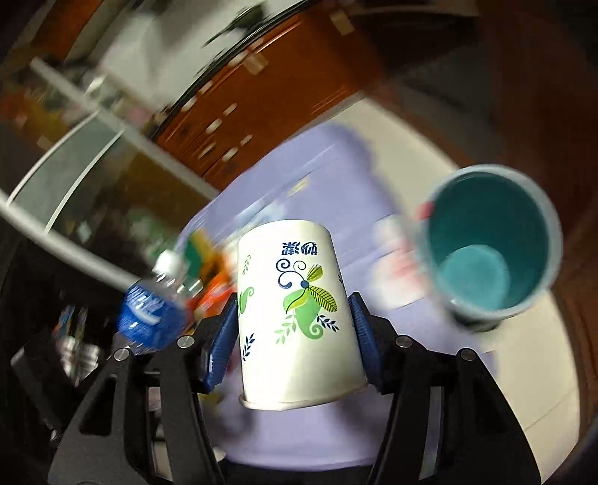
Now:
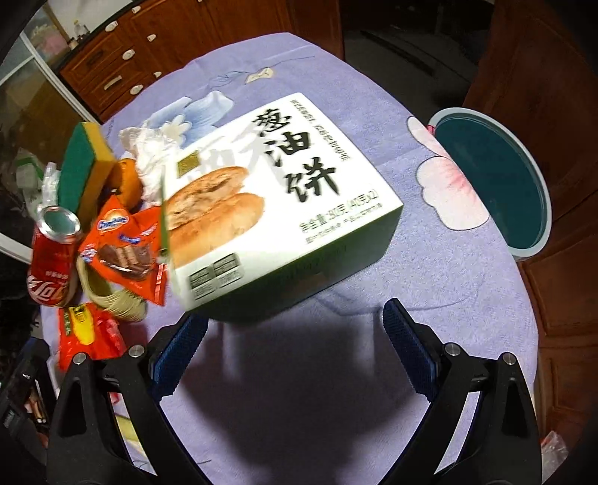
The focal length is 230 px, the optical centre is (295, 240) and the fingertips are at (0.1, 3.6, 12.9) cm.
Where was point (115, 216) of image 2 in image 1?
[221, 286]
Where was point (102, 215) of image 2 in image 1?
[214, 284]
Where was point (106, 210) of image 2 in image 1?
[216, 282]
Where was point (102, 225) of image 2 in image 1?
[214, 291]
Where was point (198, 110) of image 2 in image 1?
[266, 215]
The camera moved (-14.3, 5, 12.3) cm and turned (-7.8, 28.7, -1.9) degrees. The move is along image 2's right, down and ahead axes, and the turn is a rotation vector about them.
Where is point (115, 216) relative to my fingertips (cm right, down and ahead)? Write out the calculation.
Same point in image 1: (221, 286)
Lens distortion: too large to triangulate
Estimated depth ≈ 14.8 cm
Right of the camera ≈ -15.1 cm
Down from the camera ≈ -2.0 cm
Offset = (right, down, depth) − fingertips = (-15.1, -2.0, 14.8) − (0.1, 3.6, 12.9) = (-15.2, -5.6, 1.9) cm
Between the fingers? no
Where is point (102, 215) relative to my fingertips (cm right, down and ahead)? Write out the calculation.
Same point in image 1: (214, 284)
Lens distortion: too large to triangulate
Estimated depth ≈ 14.6 cm
Right of the camera ≈ -16.7 cm
Down from the camera ≈ -2.1 cm
Offset = (right, down, depth) − fingertips = (-16.7, -2.1, 14.6) − (0.1, 3.6, 12.9) = (-16.8, -5.7, 1.7) cm
Between the fingers? no
